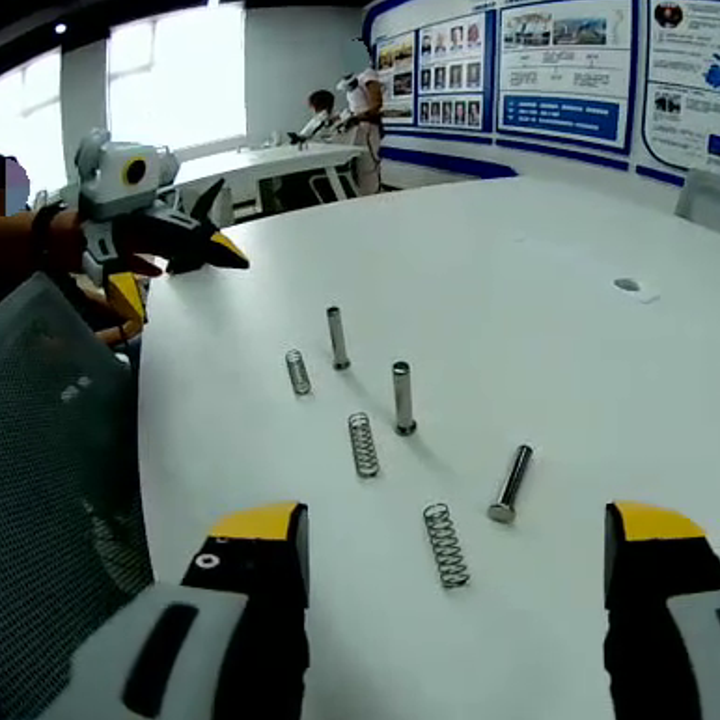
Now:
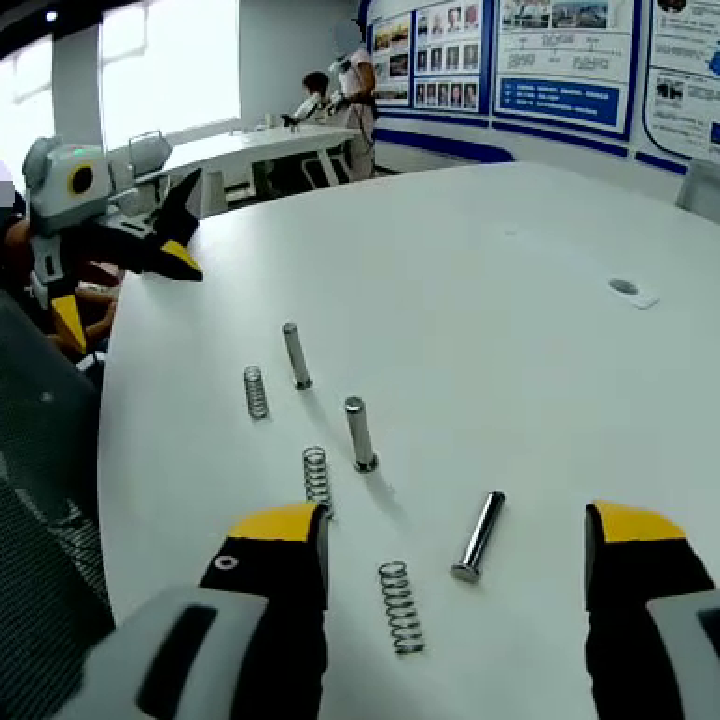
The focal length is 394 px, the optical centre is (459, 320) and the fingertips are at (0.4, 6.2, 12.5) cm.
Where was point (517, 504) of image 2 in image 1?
[543, 459]
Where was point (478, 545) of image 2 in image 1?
[512, 489]
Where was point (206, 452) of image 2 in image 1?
[251, 424]
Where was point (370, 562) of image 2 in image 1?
[415, 506]
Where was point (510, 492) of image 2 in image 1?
[536, 449]
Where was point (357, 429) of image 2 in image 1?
[402, 393]
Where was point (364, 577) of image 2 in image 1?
[408, 523]
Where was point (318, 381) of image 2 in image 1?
[355, 362]
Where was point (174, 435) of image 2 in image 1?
[217, 411]
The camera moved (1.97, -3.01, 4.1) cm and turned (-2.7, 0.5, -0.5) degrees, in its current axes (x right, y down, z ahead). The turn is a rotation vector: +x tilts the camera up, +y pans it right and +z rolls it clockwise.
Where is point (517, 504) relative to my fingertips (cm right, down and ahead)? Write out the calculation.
Same point in image 1: (543, 459)
Lens distortion: too large to triangulate
Estimated depth ~ 22.8 cm
Right of the camera ~ 3.7 cm
Down from the camera ~ 11.6 cm
Offset = (right, down, depth) - fingertips = (3.7, 11.6, 22.8) - (0.4, 6.2, 12.5) = (3.3, 5.4, 10.3) cm
Between the fingers? no
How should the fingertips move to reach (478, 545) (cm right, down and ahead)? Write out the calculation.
Same point in image 1: (512, 489)
Lens distortion: too large to triangulate
Estimated depth ~ 19.2 cm
Right of the camera ~ 1.1 cm
Down from the camera ~ 12.4 cm
Offset = (right, down, depth) - fingertips = (1.1, 12.4, 19.2) - (0.4, 6.2, 12.5) = (0.7, 6.2, 6.7) cm
Between the fingers? no
